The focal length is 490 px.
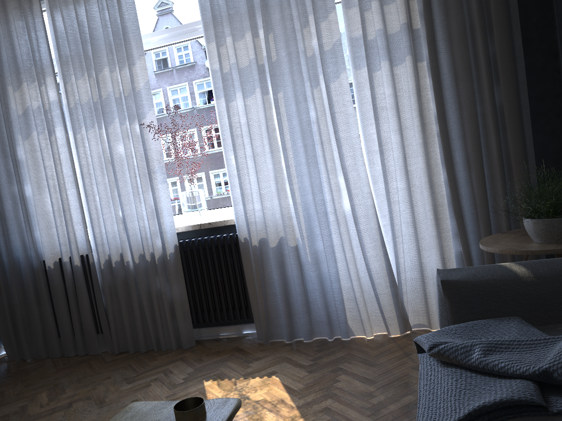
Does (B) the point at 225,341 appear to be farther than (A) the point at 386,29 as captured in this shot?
Yes

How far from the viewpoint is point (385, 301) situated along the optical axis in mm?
2940

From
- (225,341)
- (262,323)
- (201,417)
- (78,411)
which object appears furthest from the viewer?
(225,341)

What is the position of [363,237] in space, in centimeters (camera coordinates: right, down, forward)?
(50, 11, 293)

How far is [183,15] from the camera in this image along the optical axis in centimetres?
352

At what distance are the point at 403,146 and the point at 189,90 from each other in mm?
1646

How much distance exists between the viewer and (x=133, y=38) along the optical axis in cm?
320

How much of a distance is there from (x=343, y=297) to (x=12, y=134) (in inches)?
104

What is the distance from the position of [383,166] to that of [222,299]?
138cm

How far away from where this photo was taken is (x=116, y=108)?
3.26 meters

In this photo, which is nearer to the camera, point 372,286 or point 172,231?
point 372,286

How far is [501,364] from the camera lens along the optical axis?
51.4 inches

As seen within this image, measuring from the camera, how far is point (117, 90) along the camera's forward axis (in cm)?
323

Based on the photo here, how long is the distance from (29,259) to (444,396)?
326cm

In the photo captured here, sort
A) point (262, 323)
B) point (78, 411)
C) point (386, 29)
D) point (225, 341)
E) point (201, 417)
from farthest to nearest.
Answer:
point (225, 341), point (262, 323), point (386, 29), point (78, 411), point (201, 417)

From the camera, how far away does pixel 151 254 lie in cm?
335

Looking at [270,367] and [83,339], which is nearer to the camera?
[270,367]

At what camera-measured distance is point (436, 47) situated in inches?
108

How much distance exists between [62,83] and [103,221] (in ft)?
3.27

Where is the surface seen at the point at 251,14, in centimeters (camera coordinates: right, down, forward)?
(-18, -124, 297)

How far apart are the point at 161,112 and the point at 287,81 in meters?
1.13

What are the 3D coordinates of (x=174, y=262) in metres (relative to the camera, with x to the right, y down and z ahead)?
(-0.72, 0.30, 3.32)

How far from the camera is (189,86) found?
3.57m
